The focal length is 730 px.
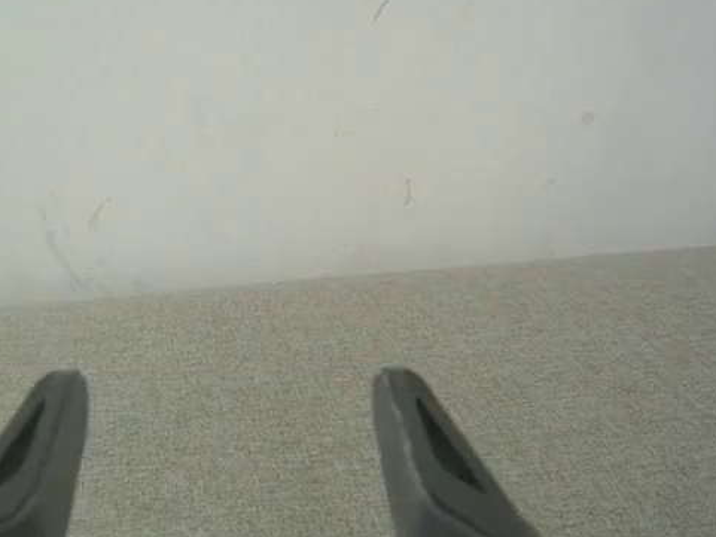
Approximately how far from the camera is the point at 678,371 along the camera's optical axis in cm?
34.4

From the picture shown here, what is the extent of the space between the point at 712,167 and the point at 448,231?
0.21 meters

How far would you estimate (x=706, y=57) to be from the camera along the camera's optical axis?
555mm

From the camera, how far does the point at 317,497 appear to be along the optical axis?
0.922 ft

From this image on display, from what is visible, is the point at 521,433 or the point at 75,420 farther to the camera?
the point at 521,433

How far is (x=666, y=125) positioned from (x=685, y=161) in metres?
0.04

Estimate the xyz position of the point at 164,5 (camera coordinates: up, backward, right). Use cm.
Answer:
(16.5, -44.7, -12.1)

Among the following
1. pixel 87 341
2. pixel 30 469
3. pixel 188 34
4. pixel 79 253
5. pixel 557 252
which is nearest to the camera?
pixel 30 469

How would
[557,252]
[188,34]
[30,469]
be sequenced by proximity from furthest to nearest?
[557,252]
[188,34]
[30,469]

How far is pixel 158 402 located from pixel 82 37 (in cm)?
25.3

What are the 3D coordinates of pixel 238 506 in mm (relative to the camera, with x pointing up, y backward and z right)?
(-92, -277, -46)

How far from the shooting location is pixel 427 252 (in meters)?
0.60

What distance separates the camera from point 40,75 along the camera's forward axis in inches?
17.88

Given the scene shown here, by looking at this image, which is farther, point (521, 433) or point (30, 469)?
point (521, 433)

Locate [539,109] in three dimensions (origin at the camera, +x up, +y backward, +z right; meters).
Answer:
(0.115, -0.552, 0.129)

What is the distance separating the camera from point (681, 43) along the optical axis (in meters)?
0.55

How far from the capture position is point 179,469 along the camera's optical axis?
29.3 centimetres

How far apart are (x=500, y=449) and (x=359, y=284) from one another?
0.14 m

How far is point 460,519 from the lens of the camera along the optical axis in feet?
0.25

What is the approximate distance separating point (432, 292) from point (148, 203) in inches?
9.29

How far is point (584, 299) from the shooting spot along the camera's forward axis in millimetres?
397

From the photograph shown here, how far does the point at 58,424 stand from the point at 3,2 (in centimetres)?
41.8

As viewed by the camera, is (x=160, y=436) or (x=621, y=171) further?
(x=621, y=171)
